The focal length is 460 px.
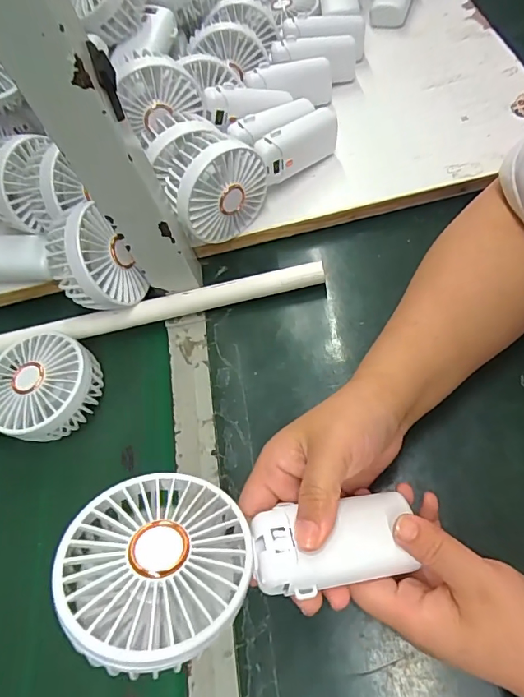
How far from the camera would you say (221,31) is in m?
0.459

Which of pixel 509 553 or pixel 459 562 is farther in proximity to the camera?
pixel 509 553

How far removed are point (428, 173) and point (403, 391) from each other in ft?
0.846

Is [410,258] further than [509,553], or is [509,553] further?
[410,258]

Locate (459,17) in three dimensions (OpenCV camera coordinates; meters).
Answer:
(0.247, -0.414, 0.557)

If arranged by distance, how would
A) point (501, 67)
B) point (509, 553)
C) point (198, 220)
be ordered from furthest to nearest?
point (501, 67) → point (198, 220) → point (509, 553)

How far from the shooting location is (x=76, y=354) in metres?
0.394

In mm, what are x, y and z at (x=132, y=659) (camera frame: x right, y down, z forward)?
(-52, 125, 193)

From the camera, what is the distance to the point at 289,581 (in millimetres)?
235

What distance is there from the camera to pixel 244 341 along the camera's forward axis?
0.407 metres

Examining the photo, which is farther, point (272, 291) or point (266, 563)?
point (272, 291)

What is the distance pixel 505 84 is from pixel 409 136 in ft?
0.439

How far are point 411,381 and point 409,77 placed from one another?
0.407 m

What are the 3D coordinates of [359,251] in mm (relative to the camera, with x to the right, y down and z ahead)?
(94, -94, 437)

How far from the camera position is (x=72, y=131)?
11.28 inches

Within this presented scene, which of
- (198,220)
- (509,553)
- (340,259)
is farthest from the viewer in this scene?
(340,259)

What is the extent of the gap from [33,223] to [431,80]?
0.442 metres

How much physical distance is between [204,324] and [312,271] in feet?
0.354

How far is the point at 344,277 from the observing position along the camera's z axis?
1.393 feet

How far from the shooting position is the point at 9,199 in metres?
0.424

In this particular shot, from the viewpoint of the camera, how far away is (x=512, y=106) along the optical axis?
45.6 cm

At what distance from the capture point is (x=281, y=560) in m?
0.238

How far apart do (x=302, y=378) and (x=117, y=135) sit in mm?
213
